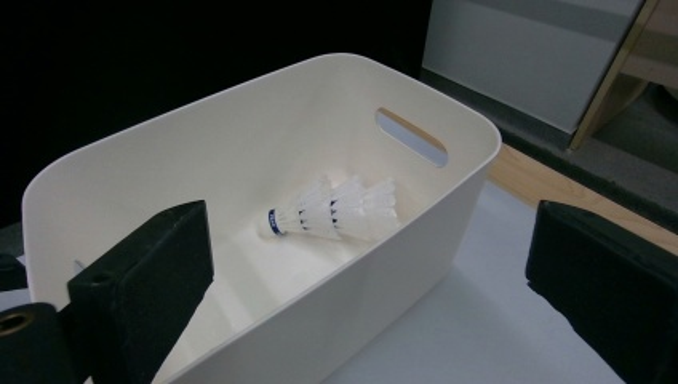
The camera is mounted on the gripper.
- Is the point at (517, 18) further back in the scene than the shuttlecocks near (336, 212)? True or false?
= true
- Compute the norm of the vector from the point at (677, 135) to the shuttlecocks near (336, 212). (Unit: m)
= 1.729
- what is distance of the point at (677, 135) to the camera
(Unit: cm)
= 137.3
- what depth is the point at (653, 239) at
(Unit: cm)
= 34.8
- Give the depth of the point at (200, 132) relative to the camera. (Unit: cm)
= 27.0
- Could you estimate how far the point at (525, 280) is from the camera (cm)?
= 30.5
